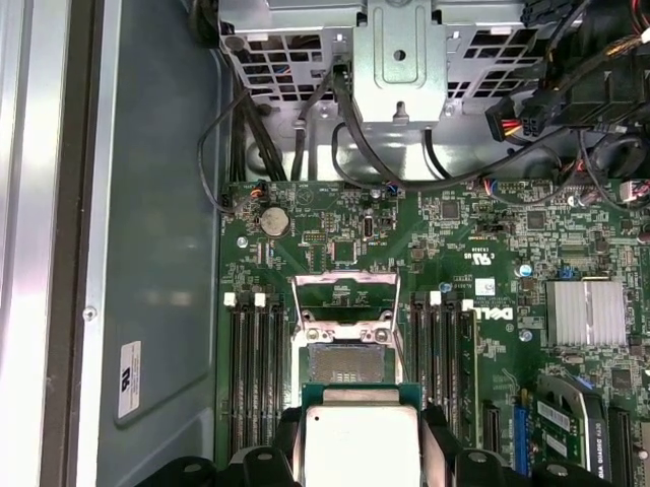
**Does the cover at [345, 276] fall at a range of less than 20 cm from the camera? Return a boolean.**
False

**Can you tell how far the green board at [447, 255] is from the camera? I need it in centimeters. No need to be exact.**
Approximately 28 cm

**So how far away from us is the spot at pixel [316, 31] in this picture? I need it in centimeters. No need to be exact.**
Approximately 22 cm

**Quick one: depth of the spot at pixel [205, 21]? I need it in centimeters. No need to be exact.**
Approximately 23 cm

